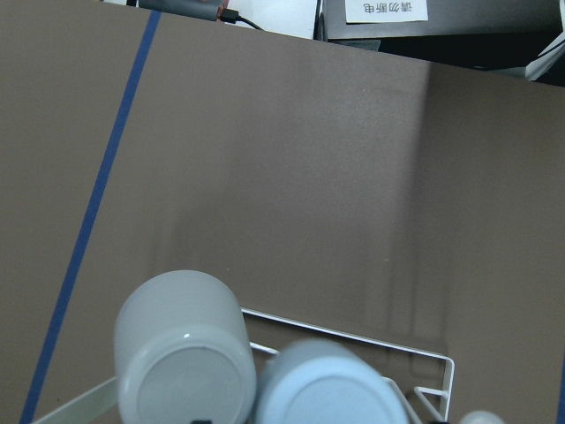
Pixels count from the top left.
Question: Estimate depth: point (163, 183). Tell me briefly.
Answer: About 13.8 inches.

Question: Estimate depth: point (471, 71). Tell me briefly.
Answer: About 13.9 inches.

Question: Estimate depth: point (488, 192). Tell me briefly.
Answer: About 13.2 inches.

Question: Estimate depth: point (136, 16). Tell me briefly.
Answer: About 14.9 inches.

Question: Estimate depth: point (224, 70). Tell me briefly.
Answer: About 14.3 inches.

